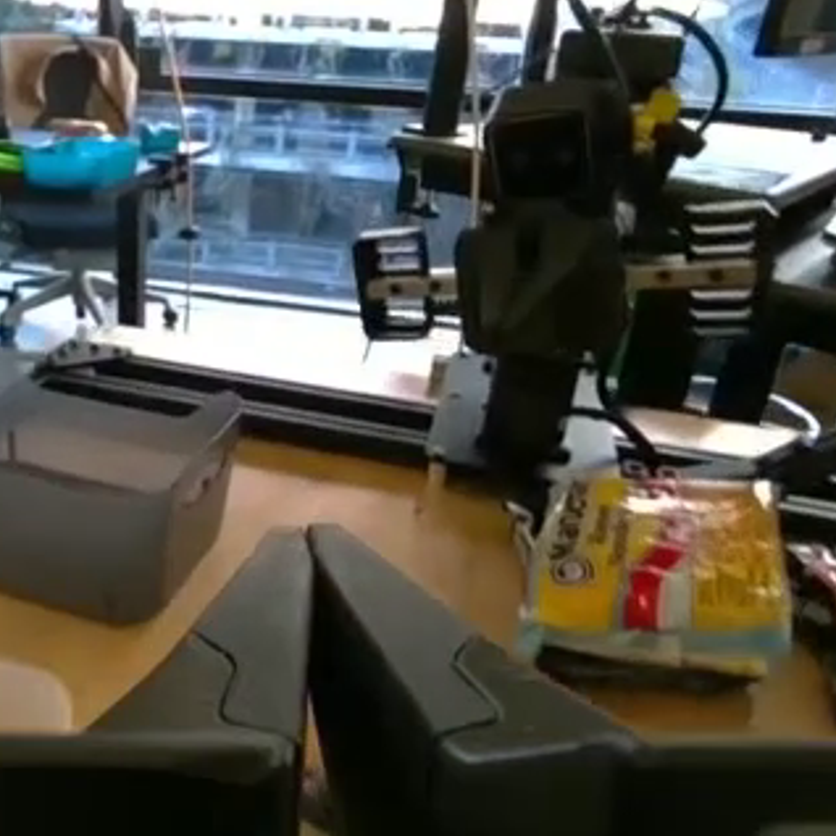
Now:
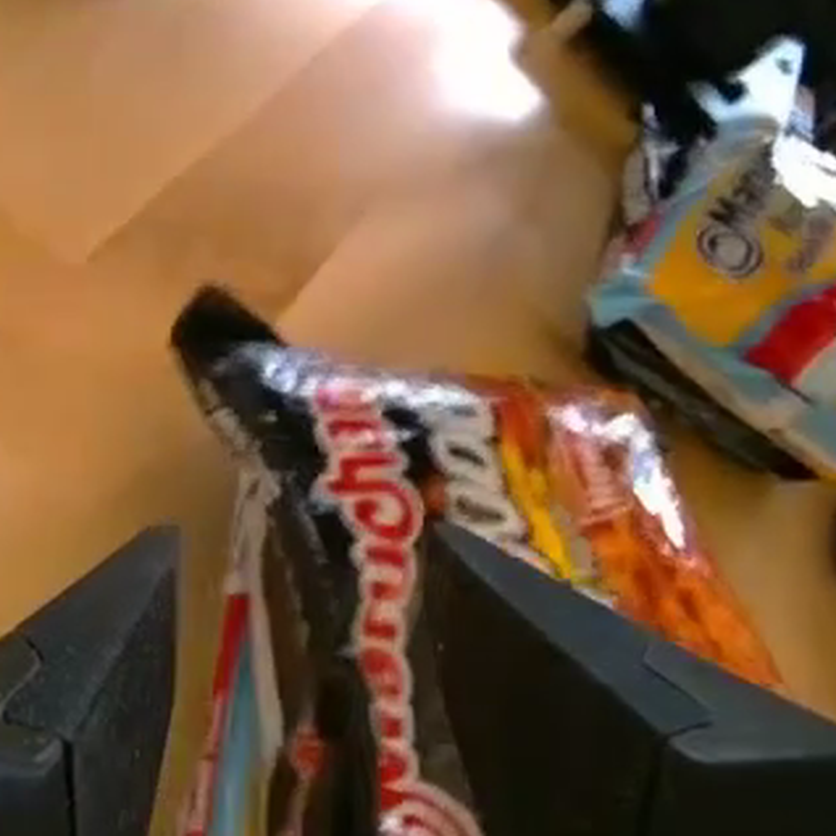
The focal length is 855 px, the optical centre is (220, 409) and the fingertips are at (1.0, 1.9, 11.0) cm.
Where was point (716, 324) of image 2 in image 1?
[592, 618]
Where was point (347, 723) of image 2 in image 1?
out of view
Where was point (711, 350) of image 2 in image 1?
[603, 635]
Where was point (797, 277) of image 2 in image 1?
[620, 564]
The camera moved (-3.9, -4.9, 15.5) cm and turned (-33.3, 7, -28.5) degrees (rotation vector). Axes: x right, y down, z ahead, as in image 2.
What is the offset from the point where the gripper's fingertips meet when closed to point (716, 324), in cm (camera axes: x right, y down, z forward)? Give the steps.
In image 1: (592, 618)
Lens distortion: small
Without the rotation = (592, 618) rotated by (33.3, -7, 28.5) degrees = (454, 251)
Disparity in x = 454 - 716 = -262 px
Pixels from centre = 454 - 220 = 234 px
Depth = (focal length · move right - pixels from centre · move ahead) / disparity = (855 · (-3.9) - 234 · 15.5) / (-262) = (-3334.5 - 3627) / (-262) = -6961.5 / (-262) = 26.6 cm
Right of the camera ≈ 15.6 cm
Down from the camera ≈ -2.7 cm
From the fingertips = (right, down, depth) - fingertips = (15.6, -2.7, 26.6) - (1.0, 1.9, 11.0) = (14.6, -4.6, 15.6) cm
Between the fingers? no
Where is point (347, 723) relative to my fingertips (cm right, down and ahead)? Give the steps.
In image 1: out of view, so can't triangulate
Depth ≈ 13.5 cm
Right of the camera = (x - centre x) · depth / focal length = (347 - 220) · 13.5 / 855 = 2.0 cm
Down from the camera = (y - centre y) · depth / focal length = (723 - 409) · 13.5 / 855 = 5.0 cm
From the fingertips = (right, down, depth) - fingertips = (2.0, 5.0, 13.5) - (1.0, 1.9, 11.0) = (1.0, 3.1, 2.5) cm
Between the fingers? no
